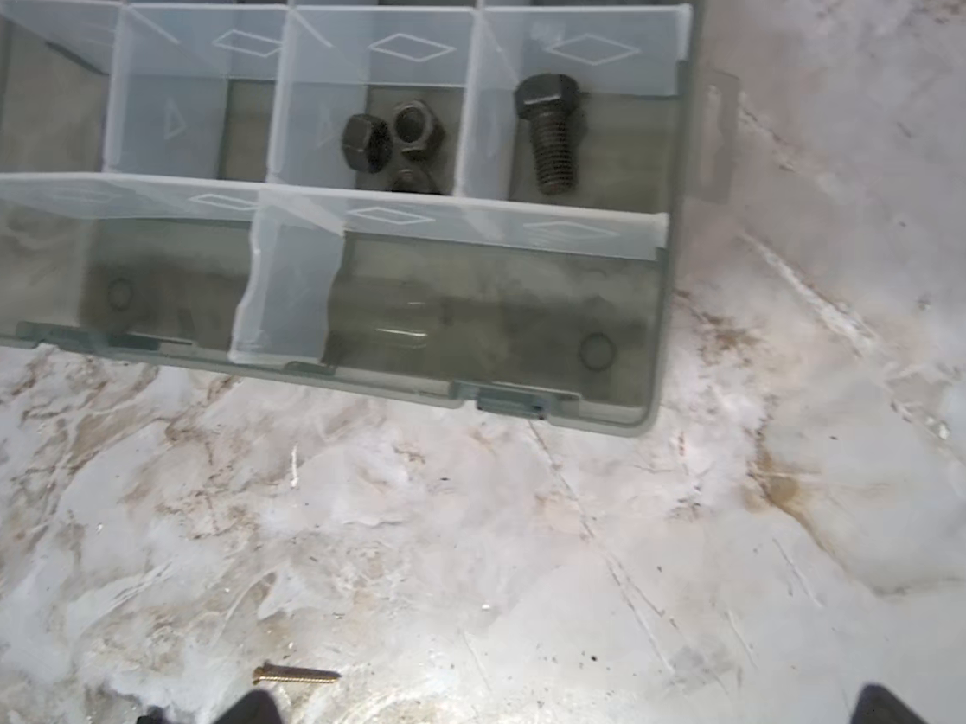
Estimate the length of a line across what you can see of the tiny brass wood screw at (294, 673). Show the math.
Actual size ≈ 4.0 cm
Edges: (252, 673), (339, 673)
Size in the image = 339 − 252 = 87 px
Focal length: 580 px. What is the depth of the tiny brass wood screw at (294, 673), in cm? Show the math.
Depth = focal length × actual size ÷ size in the image = 580 × 4.0 ÷ 87 = 26.7 cm
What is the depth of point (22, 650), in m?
0.295
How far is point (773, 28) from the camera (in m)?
0.240
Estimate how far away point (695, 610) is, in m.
0.238
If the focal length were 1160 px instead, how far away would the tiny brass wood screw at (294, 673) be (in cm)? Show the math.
Depth = focal length × actual size ÷ size in the image = 1160 × 4.0 ÷ 87 = 53.3 cm
